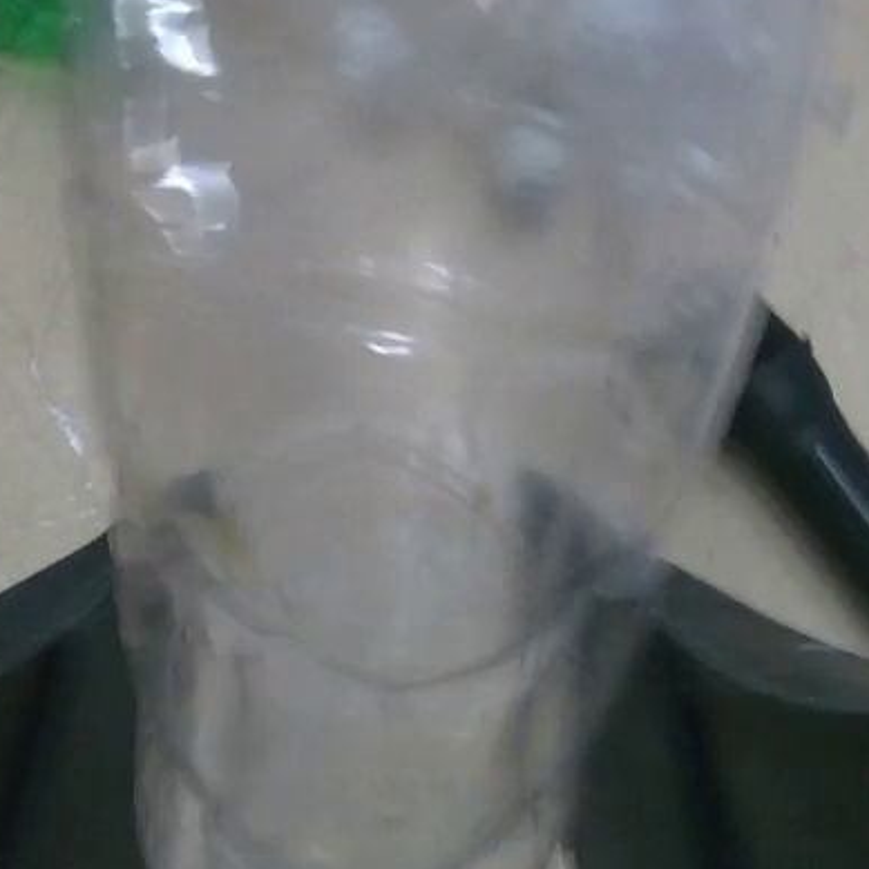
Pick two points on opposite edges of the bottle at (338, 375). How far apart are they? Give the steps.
Actual size ≈ 24.3 cm
Endpoints: (94, 375), (731, 375)
Size in pixels = 731 - 94 = 637 px
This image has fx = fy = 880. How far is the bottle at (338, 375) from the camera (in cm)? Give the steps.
Distance from the camera = focal length * actual size / size in pixels = 880 * 24.3 / 637 = 33.6 cm
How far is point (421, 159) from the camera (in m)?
0.367
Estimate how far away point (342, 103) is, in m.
0.368
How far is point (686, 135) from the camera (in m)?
0.368
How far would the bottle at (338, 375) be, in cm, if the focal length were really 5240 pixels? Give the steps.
Distance from the camera = focal length * actual size / size in pixels = 5240 * 24.3 / 637 = 199.9 cm
